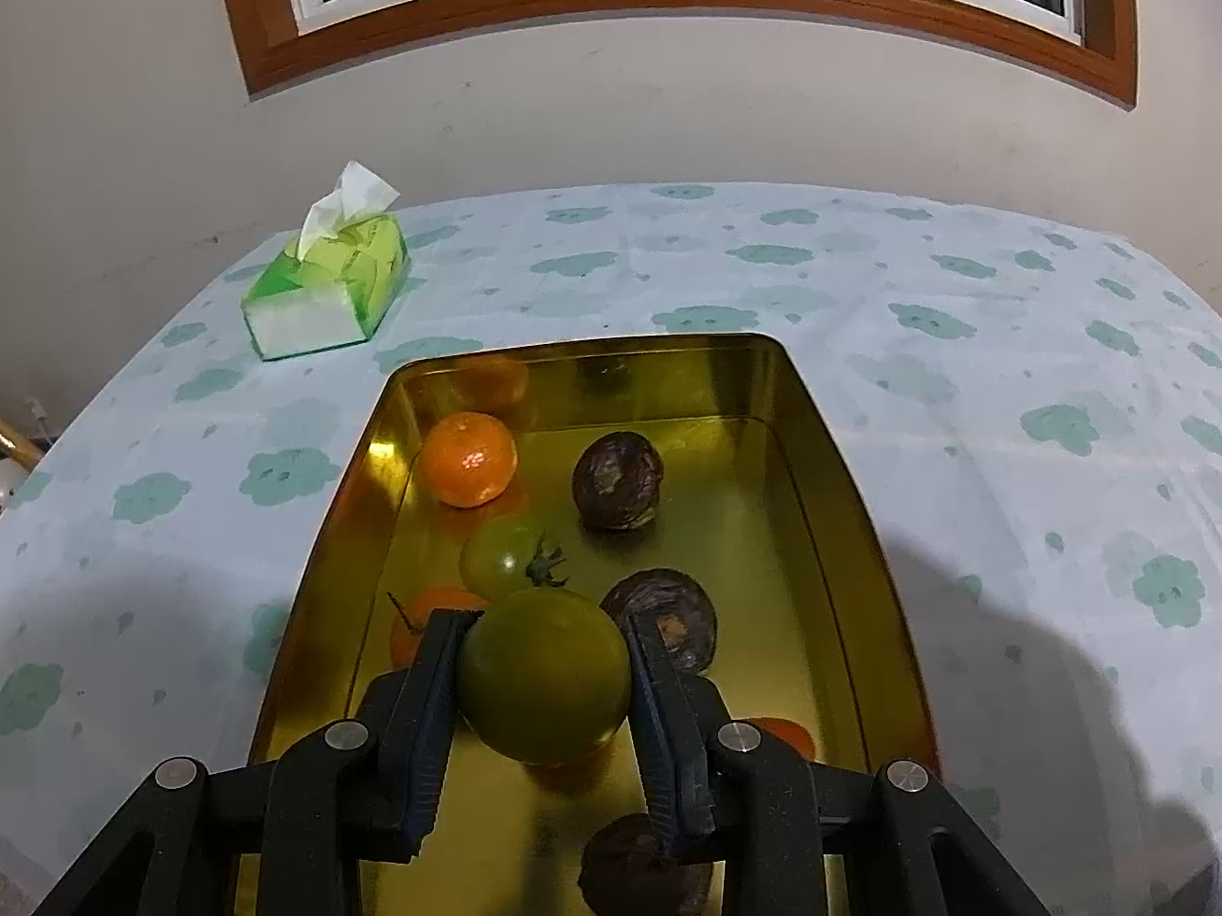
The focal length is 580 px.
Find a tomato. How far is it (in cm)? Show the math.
Position in the image: (508, 554)
Endpoints: (459, 566), (555, 545)
Size in pixels = sqrt((555 - 459)^2 + (566 - 545)^2) = 98 px
Actual size: about 3.4 cm
Distance = focal length * actual size / size in pixels = 580 * 3.4 / 98 = 20.1 cm
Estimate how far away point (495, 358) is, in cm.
25.1
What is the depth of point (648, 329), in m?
0.343
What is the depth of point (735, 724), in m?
0.079
